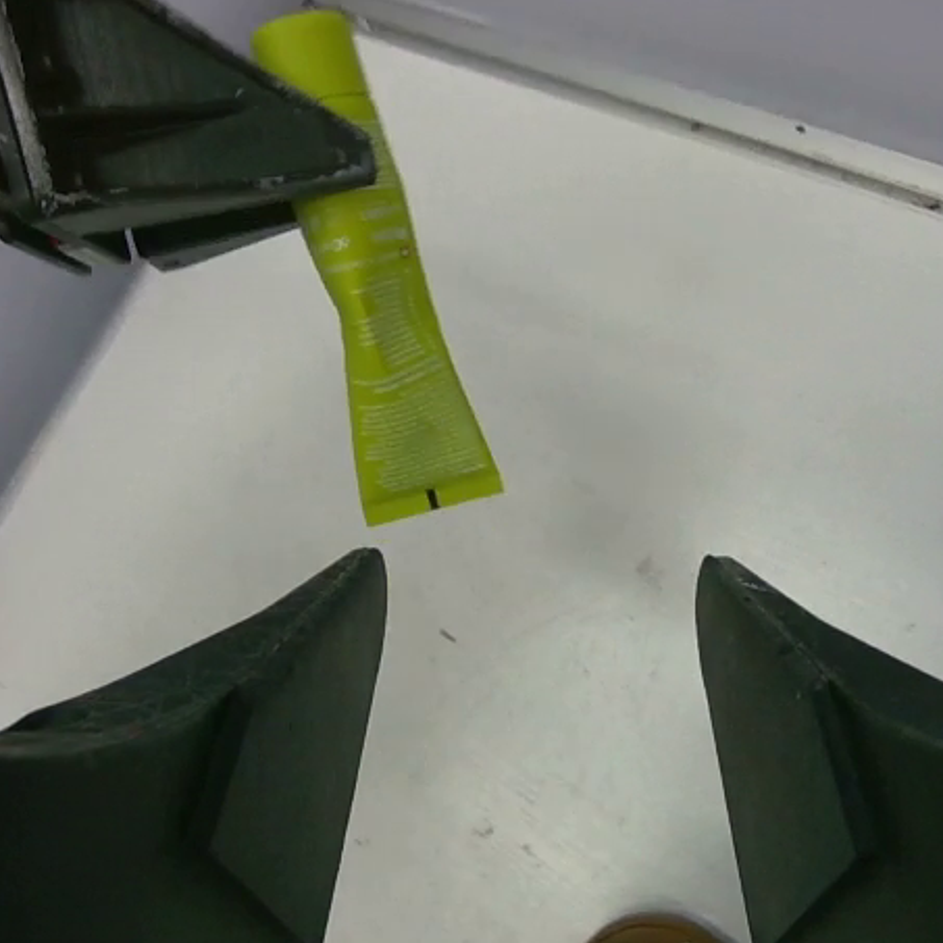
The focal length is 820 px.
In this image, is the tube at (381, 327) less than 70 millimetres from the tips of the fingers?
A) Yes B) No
B)
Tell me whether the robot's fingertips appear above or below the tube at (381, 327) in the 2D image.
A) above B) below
B)
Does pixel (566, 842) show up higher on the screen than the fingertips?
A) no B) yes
A)
